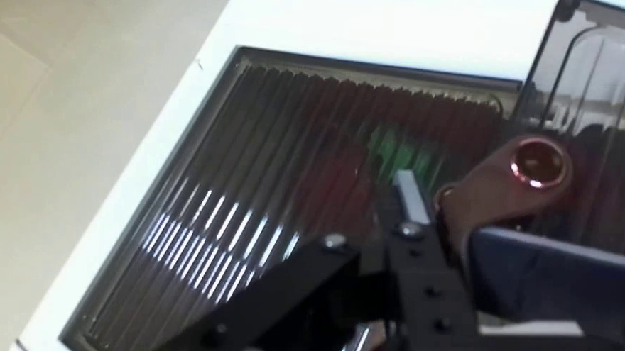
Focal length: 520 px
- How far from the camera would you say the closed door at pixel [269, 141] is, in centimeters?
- The depth is 30.1 centimeters.
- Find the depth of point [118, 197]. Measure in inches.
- Looks like 13.2 inches.
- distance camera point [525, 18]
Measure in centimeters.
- 24.1 centimeters.
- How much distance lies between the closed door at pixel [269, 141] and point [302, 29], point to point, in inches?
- Best guess: 2.9 inches.
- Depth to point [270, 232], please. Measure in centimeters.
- Close to 27.7 centimeters.
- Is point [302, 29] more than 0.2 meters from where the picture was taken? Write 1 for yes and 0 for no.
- 1
